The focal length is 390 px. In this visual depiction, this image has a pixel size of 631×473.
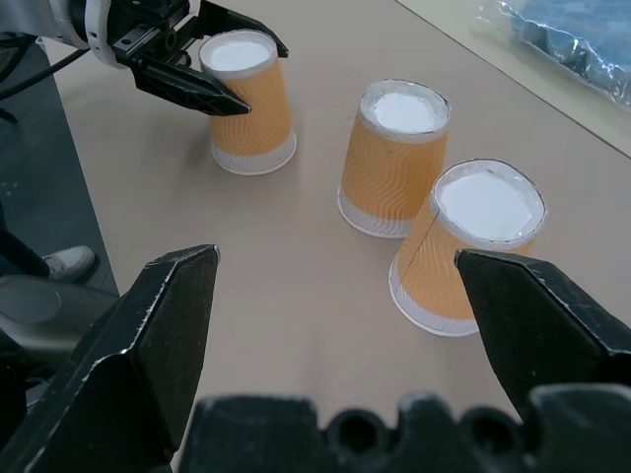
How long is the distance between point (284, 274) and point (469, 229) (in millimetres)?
127

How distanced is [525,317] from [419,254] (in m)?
0.134

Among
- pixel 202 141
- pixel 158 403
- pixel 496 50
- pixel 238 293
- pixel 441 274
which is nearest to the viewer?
pixel 158 403

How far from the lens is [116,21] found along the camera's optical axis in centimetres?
25.2

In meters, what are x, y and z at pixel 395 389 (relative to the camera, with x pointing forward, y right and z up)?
(0.217, 0.048, -0.087)

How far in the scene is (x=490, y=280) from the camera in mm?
87

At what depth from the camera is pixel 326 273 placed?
0.862 feet

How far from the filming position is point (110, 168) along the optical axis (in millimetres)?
320

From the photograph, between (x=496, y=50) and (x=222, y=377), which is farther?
(x=496, y=50)

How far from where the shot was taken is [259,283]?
257mm

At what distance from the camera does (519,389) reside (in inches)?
3.04

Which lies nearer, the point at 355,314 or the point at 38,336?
the point at 355,314

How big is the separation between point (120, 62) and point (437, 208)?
219 millimetres

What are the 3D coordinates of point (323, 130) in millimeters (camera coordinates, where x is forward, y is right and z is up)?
(350, 13, 94)

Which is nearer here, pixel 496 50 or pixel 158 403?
pixel 158 403

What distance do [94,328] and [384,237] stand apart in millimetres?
232

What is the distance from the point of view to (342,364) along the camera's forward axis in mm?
226

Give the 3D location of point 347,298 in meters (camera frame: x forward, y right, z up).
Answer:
(0.252, 0.024, -0.041)

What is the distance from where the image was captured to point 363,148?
234 millimetres

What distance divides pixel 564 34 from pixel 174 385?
0.469 m

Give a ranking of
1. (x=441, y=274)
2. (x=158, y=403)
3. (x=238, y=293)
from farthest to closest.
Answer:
(x=238, y=293)
(x=441, y=274)
(x=158, y=403)

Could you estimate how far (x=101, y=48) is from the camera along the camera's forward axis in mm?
256

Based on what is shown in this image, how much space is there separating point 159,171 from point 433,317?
0.238 meters
